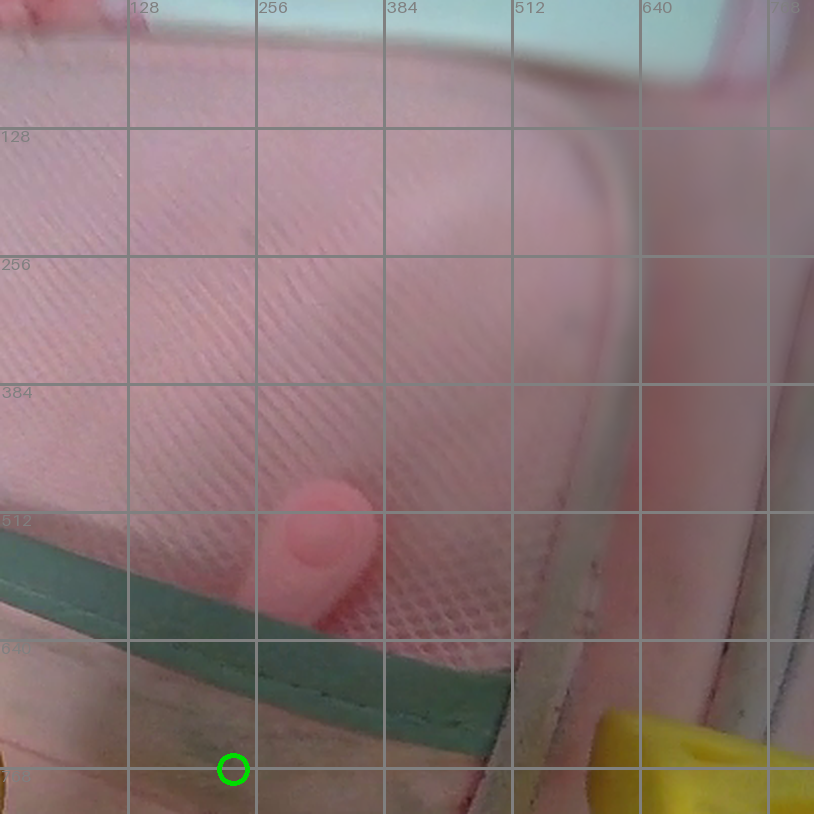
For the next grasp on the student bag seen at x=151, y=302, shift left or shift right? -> left
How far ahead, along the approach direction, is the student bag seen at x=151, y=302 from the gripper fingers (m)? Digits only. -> 0.059
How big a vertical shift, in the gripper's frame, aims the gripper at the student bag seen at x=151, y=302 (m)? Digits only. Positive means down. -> -0.038
